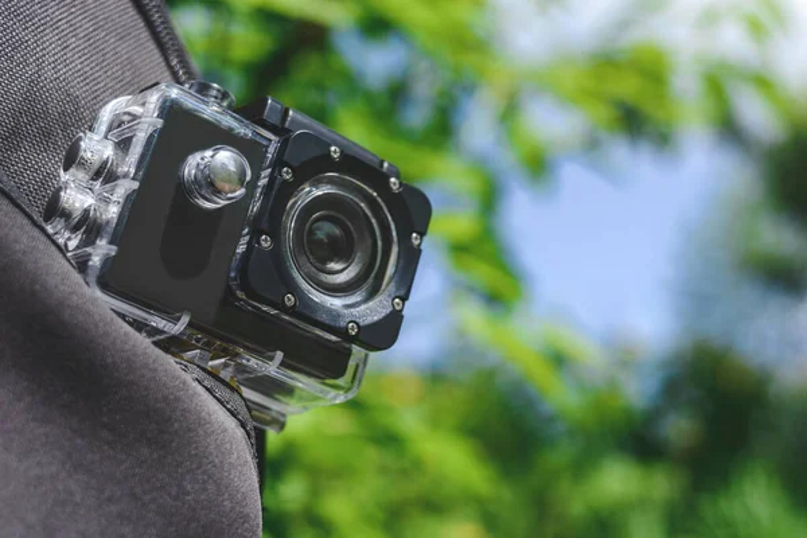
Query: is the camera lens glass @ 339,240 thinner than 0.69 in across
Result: No.
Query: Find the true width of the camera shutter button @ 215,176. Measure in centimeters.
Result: 1.4 cm.
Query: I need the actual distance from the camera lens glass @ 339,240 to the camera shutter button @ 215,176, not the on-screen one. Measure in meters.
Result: 0.045 m.
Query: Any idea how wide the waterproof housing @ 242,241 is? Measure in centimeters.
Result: 8.3 cm.
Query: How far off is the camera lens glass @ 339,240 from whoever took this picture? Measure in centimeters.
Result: 36.4 cm.
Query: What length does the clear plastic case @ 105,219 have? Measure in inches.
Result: 3.0 in.
